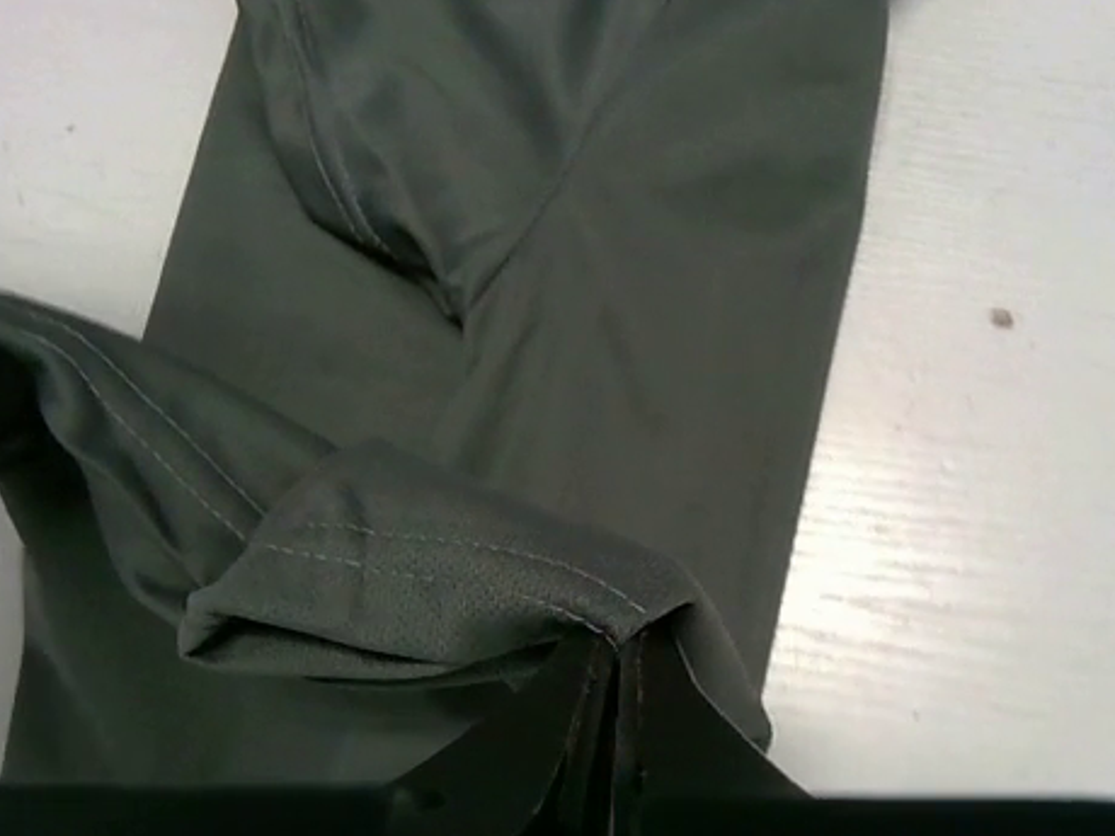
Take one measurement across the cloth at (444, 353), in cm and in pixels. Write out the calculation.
Real size ~ 19.0 cm
Edges: (18, 353), (830, 353)
Apparent size = 830 - 18 = 812 px
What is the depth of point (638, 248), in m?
0.268
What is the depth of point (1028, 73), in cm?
27.8
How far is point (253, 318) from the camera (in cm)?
27.3
